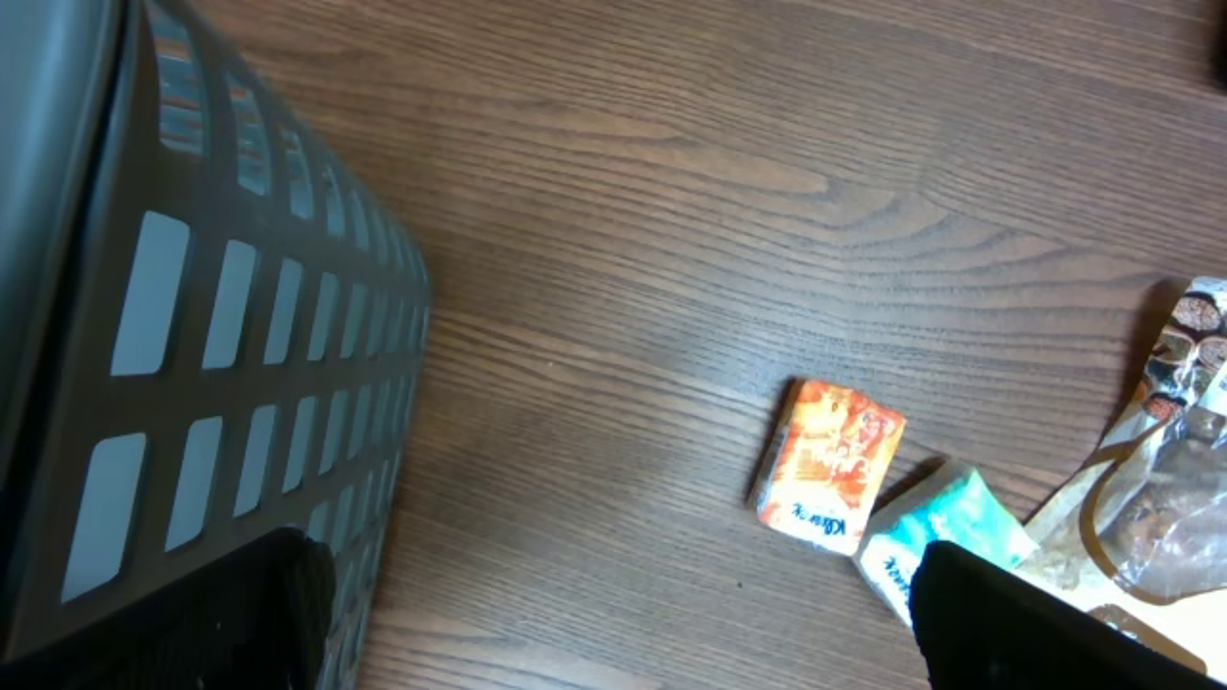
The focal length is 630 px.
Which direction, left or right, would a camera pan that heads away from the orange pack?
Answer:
left
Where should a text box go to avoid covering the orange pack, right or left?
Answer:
left
